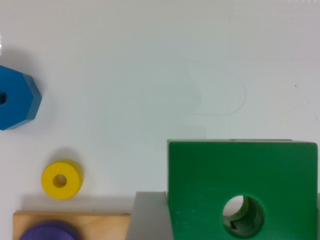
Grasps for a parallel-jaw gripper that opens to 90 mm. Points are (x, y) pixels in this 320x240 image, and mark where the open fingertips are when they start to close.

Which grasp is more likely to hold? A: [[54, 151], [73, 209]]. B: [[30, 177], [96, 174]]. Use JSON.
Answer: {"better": "B", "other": "blocked"}

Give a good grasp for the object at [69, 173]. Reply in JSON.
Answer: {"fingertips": [[47, 155], [81, 199]]}

